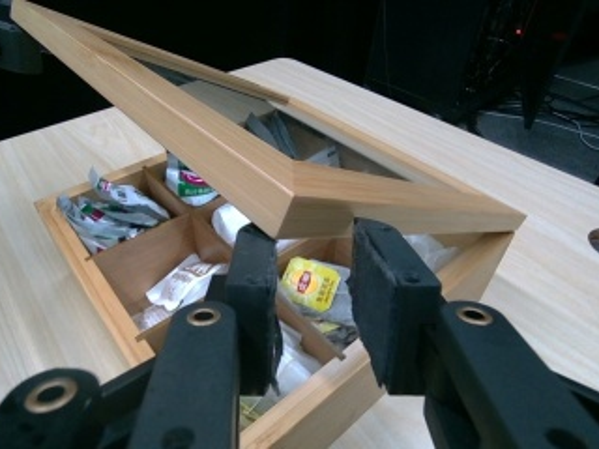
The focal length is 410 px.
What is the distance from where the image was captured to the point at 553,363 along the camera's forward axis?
280 mm

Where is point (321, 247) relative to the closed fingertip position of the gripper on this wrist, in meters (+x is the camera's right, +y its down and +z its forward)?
(0.011, 0.009, 0.154)

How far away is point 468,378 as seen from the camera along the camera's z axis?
58mm

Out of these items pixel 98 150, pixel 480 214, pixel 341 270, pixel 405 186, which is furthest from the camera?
pixel 98 150

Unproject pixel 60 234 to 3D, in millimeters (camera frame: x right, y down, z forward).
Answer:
(-151, 7, 249)

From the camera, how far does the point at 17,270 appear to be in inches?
12.64

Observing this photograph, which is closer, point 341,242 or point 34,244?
point 341,242

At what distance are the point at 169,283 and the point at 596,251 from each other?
0.373m

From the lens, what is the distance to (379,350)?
8.1 cm

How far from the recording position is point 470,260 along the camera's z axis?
0.245 meters

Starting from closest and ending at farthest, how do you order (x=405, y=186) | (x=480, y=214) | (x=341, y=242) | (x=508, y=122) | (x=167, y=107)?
(x=167, y=107) → (x=405, y=186) → (x=480, y=214) → (x=341, y=242) → (x=508, y=122)

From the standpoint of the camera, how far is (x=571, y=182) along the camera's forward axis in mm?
445

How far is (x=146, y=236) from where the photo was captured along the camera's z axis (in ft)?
0.833

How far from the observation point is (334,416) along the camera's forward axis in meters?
0.204

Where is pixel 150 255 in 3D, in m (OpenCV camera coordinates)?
(-0.099, 0.020, 0.264)

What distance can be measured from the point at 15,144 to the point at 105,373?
0.352 metres

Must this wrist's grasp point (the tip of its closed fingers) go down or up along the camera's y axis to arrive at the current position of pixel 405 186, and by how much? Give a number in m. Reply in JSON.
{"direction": "up", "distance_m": 0.024}

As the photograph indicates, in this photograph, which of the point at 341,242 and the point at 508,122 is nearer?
the point at 341,242

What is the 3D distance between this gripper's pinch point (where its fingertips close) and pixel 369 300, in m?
0.031

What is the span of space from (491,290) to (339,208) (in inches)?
10.48

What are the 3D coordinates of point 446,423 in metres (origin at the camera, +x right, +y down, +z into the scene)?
(0.024, 0.033, 0.068)

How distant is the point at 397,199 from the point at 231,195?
7.1 centimetres

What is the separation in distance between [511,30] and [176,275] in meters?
2.079

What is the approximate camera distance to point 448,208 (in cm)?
18.3

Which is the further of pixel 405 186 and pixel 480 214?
pixel 480 214

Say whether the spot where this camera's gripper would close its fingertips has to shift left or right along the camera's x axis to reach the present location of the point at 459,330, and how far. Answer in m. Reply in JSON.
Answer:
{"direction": "right", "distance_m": 0.022}

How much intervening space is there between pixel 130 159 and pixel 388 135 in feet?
1.009
